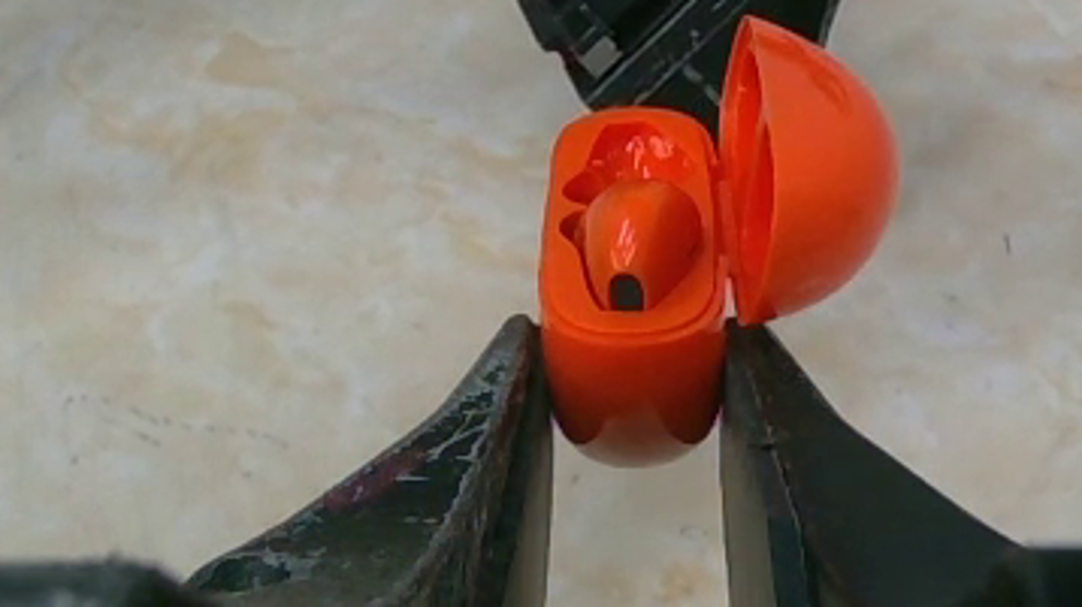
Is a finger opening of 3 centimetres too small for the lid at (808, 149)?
no
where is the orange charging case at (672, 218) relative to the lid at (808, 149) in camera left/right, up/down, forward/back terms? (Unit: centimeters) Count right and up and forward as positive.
(-1.4, -0.7, +0.6)
